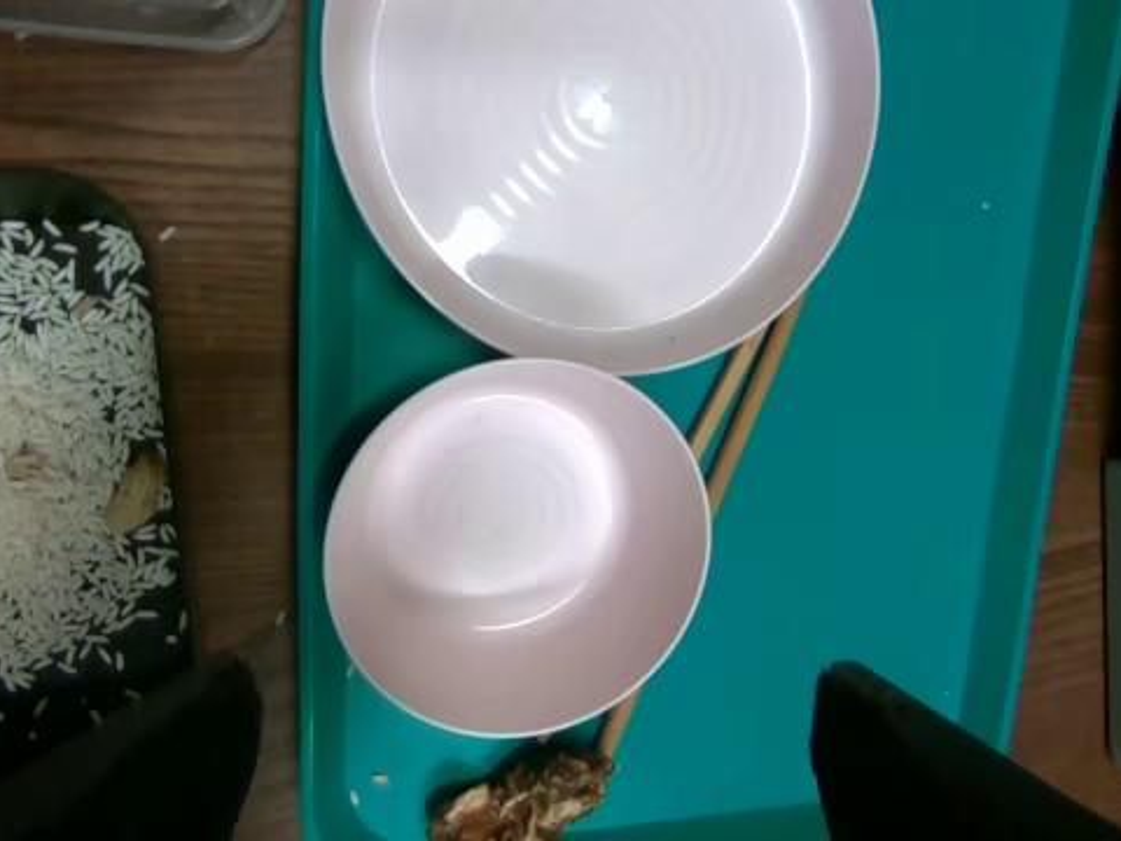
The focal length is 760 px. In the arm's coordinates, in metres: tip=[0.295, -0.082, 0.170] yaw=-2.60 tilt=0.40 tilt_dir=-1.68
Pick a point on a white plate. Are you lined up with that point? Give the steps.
White plate: at (608, 150)
Going straight down, the gripper lands at: (415, 455)
Error right in the picture ≈ 0.068 m
Error up in the picture ≈ 0.103 m
Picture right, in the arm's axes = (cos(yaw), sin(yaw)) = (cos(-2.60), sin(-2.60)) = (-0.857, -0.516)
Picture up, in the arm's axes = (-sin(yaw), cos(yaw)) = (0.516, -0.857)
Move = error right × picture right + error up × picture up = 0.068 × (-0.857, -0.516) + 0.103 × (0.516, -0.857) = (-0.005, -0.123) m
Target = tip + move = (0.295, -0.082) + (-0.005, -0.123) = (0.290, -0.205) m
Distance to move = √((-0.005)² + (-0.123)²) = 0.123 m
Lined up (within 0.02 m)? 0.123 ≥ 0.02, so no
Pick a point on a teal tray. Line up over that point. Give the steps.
Teal tray: at (881, 517)
Going straight down, the gripper lands at: (415, 455)
Error right in the picture ≈ 0.193 m
Error up in the picture ≈ -0.036 m
Picture right, in the arm's axes = (cos(yaw), sin(yaw)) = (cos(-2.60), sin(-2.60)) = (-0.857, -0.516)
Picture up, in the arm's axes = (-sin(yaw), cos(yaw)) = (0.516, -0.857)
Move = error right × picture right + error up × picture up = 0.193 × (-0.857, -0.516) + (-0.036) × (0.516, -0.857) = (-0.184, -0.069) m
Target = tip + move = (0.295, -0.082) + (-0.184, -0.069) = (0.111, -0.151) m
Distance to move = √((-0.184)² + (-0.069)²) = 0.197 m
Lined up before moving (within 0.02 m)? 0.197 ≥ 0.02, so no
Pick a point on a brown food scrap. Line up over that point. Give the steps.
Brown food scrap: at (134, 503)
Going straight down, the gripper lands at: (415, 455)
Error right in the picture ≈ -0.088 m
Error up in the picture ≈ -0.015 m
Picture right, in the arm's axes = (cos(yaw), sin(yaw)) = (cos(-2.60), sin(-2.60)) = (-0.857, -0.516)
Picture up, in the arm's axes = (-sin(yaw), cos(yaw)) = (0.516, -0.857)
Move = error right × picture right + error up × picture up = -0.088 × (-0.857, -0.516) + (-0.015) × (0.516, -0.857) = (0.068, 0.058) m
Target = tip + move = (0.295, -0.082) + (0.068, 0.058) = (0.363, -0.024) m
Distance to move = √(0.068² + 0.058²) = 0.089 m
Lined up before moving (within 0.02 m)? 0.089 ≥ 0.02, so no
